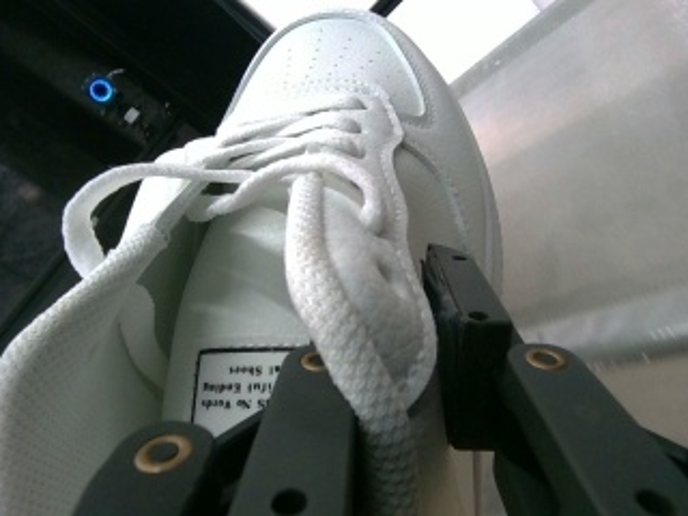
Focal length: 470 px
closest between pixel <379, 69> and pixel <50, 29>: pixel <379, 69>
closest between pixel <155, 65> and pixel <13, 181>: pixel <13, 181>
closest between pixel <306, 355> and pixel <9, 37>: pixel <306, 355>
